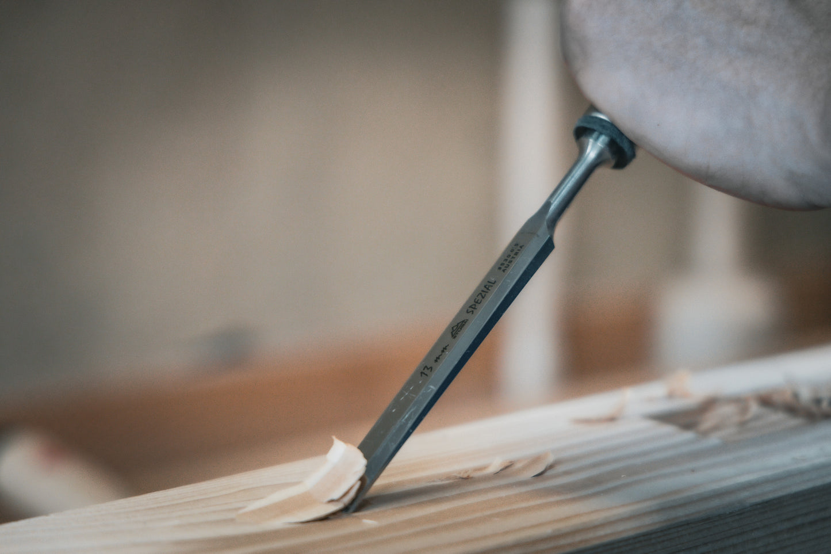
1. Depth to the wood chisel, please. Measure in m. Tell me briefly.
The scene depth at the wood chisel is 0.263 meters.
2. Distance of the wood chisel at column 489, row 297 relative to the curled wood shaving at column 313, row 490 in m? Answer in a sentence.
A string stretched from the curled wood shaving at column 313, row 490 to the wood chisel at column 489, row 297 would measure 0.080 meters.
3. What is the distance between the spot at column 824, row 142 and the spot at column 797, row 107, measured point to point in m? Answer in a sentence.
The spot at column 797, row 107 lies at a distance from the spot at column 824, row 142 of about 0.014 meters.
